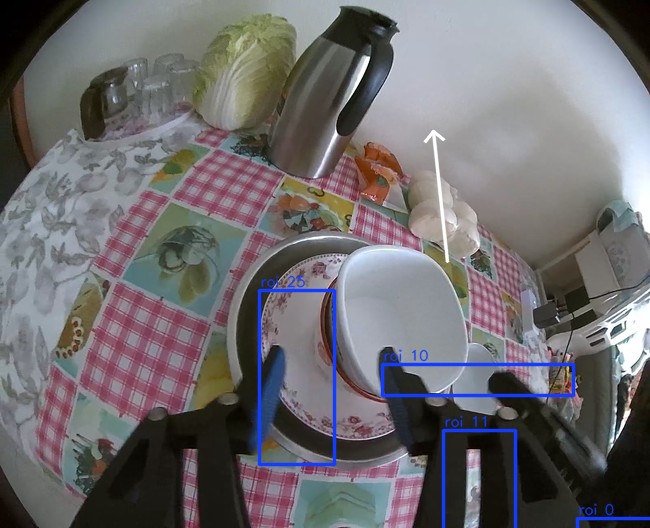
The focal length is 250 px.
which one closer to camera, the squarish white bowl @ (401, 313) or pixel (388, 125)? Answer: squarish white bowl @ (401, 313)
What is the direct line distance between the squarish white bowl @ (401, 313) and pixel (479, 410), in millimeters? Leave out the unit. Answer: 216
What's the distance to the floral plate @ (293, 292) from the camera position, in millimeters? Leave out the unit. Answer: 231
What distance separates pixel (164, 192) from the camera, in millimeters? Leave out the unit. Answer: 255
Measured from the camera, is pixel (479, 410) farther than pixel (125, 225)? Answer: yes
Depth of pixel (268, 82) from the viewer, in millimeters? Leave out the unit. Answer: 259
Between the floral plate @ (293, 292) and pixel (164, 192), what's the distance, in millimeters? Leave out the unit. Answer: 222
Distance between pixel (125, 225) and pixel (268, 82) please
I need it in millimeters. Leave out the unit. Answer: 271
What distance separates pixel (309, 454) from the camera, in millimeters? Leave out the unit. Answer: 152
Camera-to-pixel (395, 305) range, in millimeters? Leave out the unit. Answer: 207
